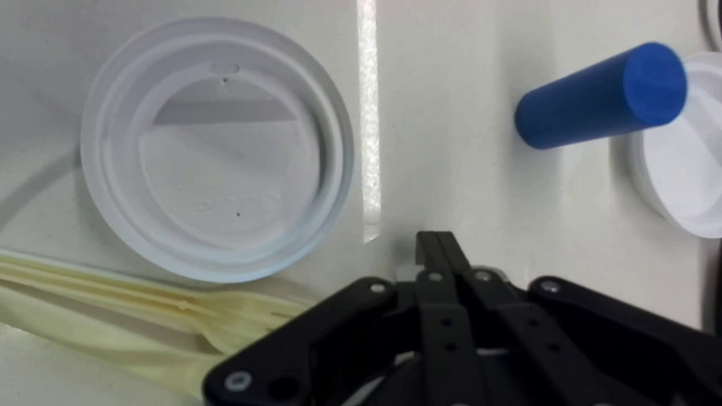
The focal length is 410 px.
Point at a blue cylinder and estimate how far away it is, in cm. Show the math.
Location: (598, 96)
Endpoints: (588, 67), (615, 135)
Apparent size = √((615 − 588)² + (135 − 67)²) = 73 px
Physical size ≈ 2.8 cm
Depth = focal length × physical size / apparent size = 410 × 2.8 / 73 = 15.7 cm
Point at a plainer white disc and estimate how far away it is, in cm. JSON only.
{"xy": [685, 164], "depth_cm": 22.1}
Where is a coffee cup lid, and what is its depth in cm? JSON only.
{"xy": [225, 164], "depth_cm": 16.5}
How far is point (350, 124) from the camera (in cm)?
17.8
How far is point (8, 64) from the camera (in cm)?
14.7
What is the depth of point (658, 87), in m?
0.144
